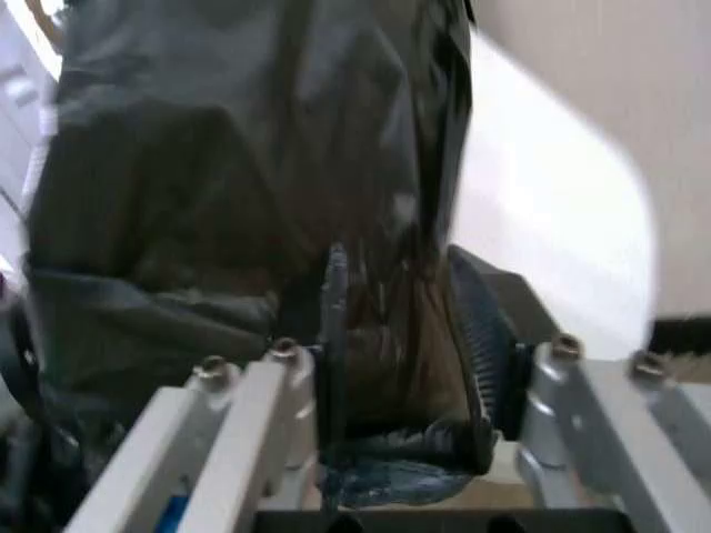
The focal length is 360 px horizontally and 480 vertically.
From the camera, the surface at x=679, y=335 is more distant than the surface at x=640, y=164 by 7 centimeters.
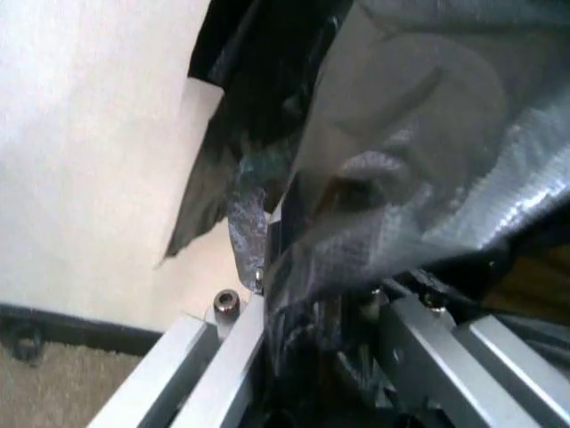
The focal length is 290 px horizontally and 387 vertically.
From the camera, the surface at x=134, y=264 is more distant than the surface at x=173, y=21 by 14 centimeters.
